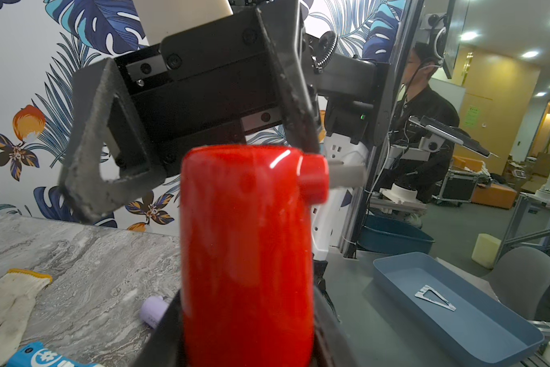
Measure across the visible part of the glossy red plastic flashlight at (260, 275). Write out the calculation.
Real span ~ 3.2 cm
Endpoints: (182, 275), (312, 275)
Apparent span = 312 - 182 = 130 px
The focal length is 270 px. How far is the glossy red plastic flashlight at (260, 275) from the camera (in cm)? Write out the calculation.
Distance = focal length * real span / apparent span = 270 * 3.2 / 130 = 6.6 cm
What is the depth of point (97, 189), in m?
0.092
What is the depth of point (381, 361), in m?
0.456
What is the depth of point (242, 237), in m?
0.061
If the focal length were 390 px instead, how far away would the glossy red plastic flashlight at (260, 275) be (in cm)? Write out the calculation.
Distance = focal length * real span / apparent span = 390 * 3.2 / 130 = 9.6 cm
